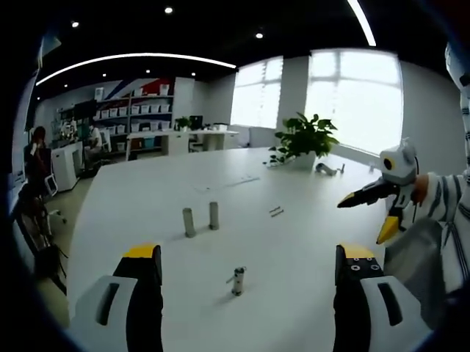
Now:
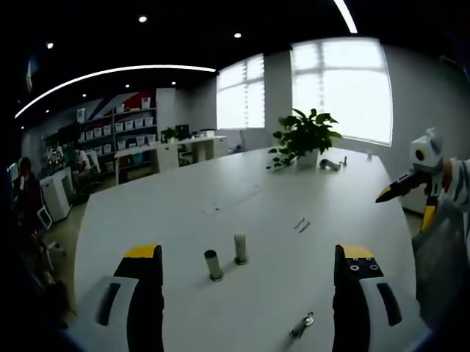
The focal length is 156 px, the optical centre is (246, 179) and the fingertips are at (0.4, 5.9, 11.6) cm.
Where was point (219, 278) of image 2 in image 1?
[192, 236]
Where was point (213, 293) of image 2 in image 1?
[184, 246]
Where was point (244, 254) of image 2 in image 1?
[216, 220]
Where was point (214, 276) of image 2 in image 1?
[188, 234]
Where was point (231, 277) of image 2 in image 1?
[203, 237]
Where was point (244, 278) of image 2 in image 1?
[213, 240]
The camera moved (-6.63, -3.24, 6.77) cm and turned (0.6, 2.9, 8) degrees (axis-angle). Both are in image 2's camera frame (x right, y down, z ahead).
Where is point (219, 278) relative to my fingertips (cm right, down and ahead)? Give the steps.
Match in image 1: (192, 236)
Lens distortion: too large to triangulate
Depth ~ 23.0 cm
Right of the camera ~ -4.7 cm
Down from the camera ~ 17.4 cm
From the fingertips = (right, down, depth) - fingertips = (-4.7, 17.4, 23.0) - (0.4, 5.9, 11.6) = (-5.1, 11.5, 11.4) cm
Between the fingers? no
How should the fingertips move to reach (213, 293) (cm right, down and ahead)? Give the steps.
Match in image 1: (184, 246)
Lens distortion: too large to triangulate
Depth ~ 20.2 cm
Right of the camera ~ -5.4 cm
Down from the camera ~ 19.0 cm
From the fingertips = (right, down, depth) - fingertips = (-5.4, 19.0, 20.2) - (0.4, 5.9, 11.6) = (-5.8, 13.1, 8.6) cm
Between the fingers? no
